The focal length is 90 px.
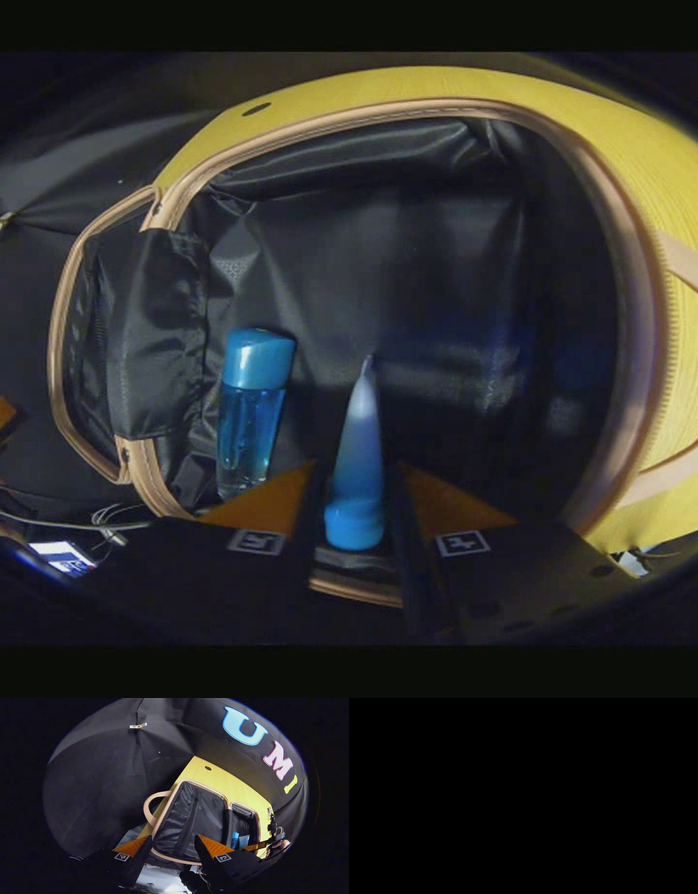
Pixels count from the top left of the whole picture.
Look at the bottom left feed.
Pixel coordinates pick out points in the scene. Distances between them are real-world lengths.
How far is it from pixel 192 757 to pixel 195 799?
21.04 inches

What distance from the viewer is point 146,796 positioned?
0.67 metres

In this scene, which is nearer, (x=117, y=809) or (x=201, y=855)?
(x=201, y=855)

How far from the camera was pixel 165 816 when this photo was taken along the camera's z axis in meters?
0.23

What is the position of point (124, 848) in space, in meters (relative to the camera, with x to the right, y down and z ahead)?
(-0.064, 0.074, 0.082)

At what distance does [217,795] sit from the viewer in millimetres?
346

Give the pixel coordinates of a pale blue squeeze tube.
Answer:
(244, 840)

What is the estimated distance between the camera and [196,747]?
573 mm

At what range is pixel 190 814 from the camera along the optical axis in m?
0.27

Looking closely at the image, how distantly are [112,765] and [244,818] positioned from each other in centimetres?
72.9

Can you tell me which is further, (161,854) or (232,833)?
(232,833)

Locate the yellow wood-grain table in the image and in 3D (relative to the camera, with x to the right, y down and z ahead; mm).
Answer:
(219, 781), at (293, -111, 532)

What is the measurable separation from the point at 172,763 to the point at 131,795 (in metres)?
0.41

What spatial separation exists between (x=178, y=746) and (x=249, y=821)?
2.314 feet

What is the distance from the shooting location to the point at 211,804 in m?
0.31

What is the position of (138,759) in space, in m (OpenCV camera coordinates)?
(-0.213, -0.245, 0.455)

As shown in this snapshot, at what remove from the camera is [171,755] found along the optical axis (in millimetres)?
624

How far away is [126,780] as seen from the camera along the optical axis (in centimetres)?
47.0

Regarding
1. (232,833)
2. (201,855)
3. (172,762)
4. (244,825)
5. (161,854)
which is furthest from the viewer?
(172,762)
